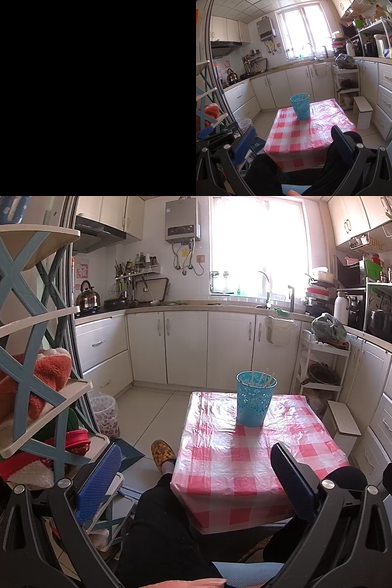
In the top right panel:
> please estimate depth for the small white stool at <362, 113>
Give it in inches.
approximately 29.9 in
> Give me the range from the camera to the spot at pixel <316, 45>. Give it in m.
approximately 1.702 m
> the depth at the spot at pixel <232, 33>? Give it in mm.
approximately 1207 mm
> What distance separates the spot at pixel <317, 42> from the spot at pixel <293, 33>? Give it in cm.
approximately 58.3 cm
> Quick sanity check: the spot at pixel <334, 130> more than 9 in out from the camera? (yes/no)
no
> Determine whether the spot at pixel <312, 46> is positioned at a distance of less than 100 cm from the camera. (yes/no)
no
